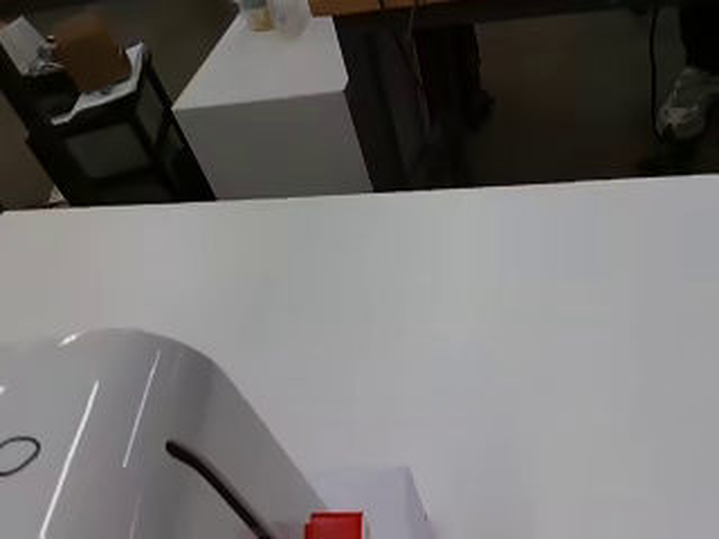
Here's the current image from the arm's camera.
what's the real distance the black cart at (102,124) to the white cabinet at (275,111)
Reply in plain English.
73.2 centimetres or so.
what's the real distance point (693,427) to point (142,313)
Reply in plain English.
40.9 centimetres or so.
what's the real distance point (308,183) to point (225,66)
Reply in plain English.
32.2 centimetres or so.
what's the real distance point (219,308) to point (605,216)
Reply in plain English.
30.4 centimetres or so.
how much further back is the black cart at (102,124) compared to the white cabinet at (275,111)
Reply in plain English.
It's 49.2 centimetres farther away.
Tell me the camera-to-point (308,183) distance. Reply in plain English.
Somewhere near 151.9 centimetres.
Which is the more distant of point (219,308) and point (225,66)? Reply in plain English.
Point (225,66), it's more distant.
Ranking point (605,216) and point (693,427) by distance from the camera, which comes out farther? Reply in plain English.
Probably point (605,216).
